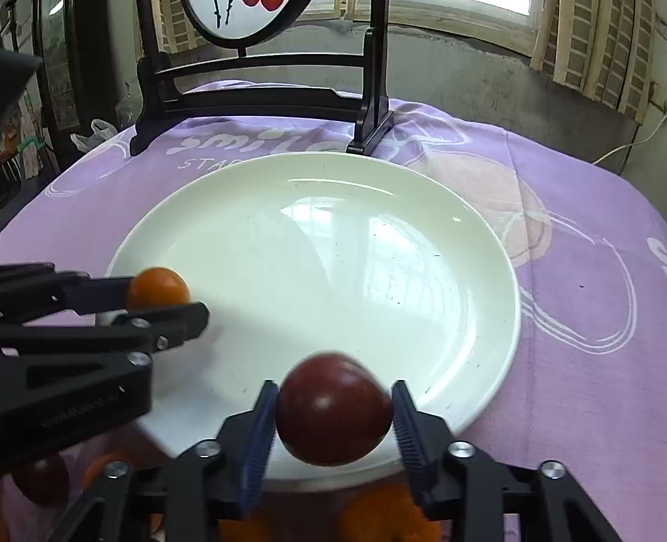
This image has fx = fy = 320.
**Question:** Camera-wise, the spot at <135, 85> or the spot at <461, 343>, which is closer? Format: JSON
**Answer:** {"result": "spot at <461, 343>"}

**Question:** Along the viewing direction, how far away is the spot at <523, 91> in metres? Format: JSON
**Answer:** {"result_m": 0.687}

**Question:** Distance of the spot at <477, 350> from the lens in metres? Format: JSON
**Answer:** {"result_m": 0.151}

